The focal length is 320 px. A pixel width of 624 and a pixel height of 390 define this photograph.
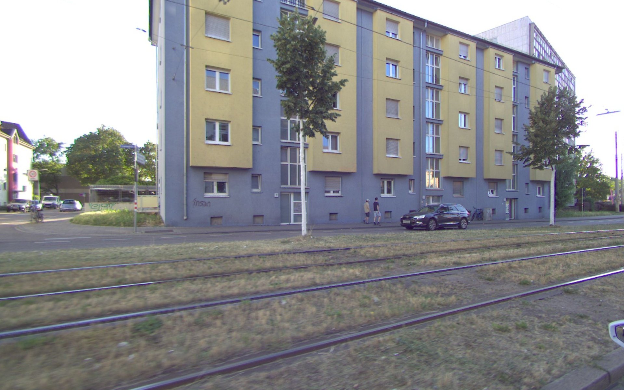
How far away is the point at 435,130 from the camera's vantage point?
27029mm

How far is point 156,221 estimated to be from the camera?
16871 mm

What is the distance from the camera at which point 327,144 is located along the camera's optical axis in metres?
21.2

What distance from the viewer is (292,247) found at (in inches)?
328

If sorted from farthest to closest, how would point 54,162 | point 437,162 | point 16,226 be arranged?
point 54,162, point 437,162, point 16,226

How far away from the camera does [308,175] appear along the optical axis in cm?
2086

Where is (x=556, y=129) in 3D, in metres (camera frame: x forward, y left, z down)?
(18.95, -14.37, -3.85)

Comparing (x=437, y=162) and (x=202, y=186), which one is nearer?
(x=202, y=186)

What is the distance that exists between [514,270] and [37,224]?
20.2 metres

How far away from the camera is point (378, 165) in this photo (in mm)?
22772

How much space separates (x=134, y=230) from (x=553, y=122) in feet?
77.2

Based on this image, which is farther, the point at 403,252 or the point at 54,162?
the point at 54,162

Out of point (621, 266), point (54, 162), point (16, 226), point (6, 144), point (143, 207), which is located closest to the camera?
point (621, 266)

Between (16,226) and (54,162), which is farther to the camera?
(54,162)

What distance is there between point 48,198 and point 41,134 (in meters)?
25.2

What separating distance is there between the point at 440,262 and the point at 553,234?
922 centimetres

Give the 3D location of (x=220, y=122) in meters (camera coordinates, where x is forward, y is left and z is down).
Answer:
(21.09, 6.17, -4.75)

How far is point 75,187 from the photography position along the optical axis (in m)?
79.0

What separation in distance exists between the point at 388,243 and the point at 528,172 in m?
30.5

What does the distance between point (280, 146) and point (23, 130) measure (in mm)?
63999

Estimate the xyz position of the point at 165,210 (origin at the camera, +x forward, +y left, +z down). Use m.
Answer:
(16.95, 7.87, 0.67)

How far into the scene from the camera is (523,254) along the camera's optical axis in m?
7.72

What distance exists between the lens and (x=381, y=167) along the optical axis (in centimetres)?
2295
